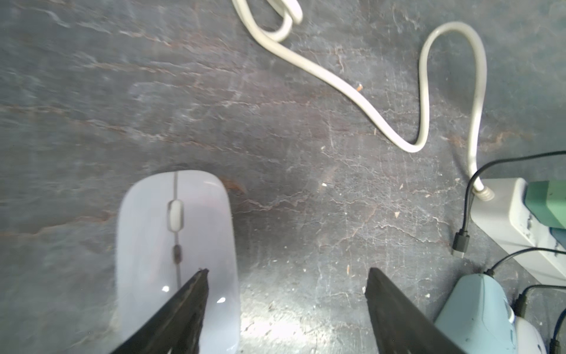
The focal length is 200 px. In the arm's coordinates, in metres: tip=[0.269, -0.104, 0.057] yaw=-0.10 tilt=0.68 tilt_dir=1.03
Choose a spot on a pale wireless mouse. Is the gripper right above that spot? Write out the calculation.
Pale wireless mouse: at (175, 232)
Going straight down, the gripper lands at: (265, 258)
Error right in the picture ≈ -0.054 m
Error up in the picture ≈ 0.021 m
Picture right, in the arm's axes = (cos(yaw), sin(yaw)) = (cos(-0.10), sin(-0.10)) = (0.995, -0.100)
Picture up, in the arm's axes = (-sin(yaw), cos(yaw)) = (0.100, 0.995)
Move = error right × picture right + error up × picture up = -0.054 × (0.995, -0.100) + 0.021 × (0.100, 0.995) = (-0.052, 0.026) m
Target = tip + move = (0.269, -0.104) + (-0.052, 0.026) = (0.217, -0.078) m
Distance to move = √((-0.052)² + 0.026²) = 0.058 m
Lined up (within 0.02 m)? 0.058 ≥ 0.02, so no
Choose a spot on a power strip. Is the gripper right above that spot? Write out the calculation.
Power strip: at (504, 215)
Going straight down, the gripper lands at: (265, 258)
Error right in the picture ≈ 0.219 m
Error up in the picture ≈ 0.024 m
Picture right, in the arm's axes = (cos(yaw), sin(yaw)) = (cos(-0.10), sin(-0.10)) = (0.995, -0.100)
Picture up, in the arm's axes = (-sin(yaw), cos(yaw)) = (0.100, 0.995)
Move = error right × picture right + error up × picture up = 0.219 × (0.995, -0.100) + 0.024 × (0.100, 0.995) = (0.220, 0.002) m
Target = tip + move = (0.269, -0.104) + (0.220, 0.002) = (0.489, -0.102) m
Distance to move = √(0.220² + 0.002²) = 0.220 m
Lined up (within 0.02 m)? 0.220 ≥ 0.02, so no
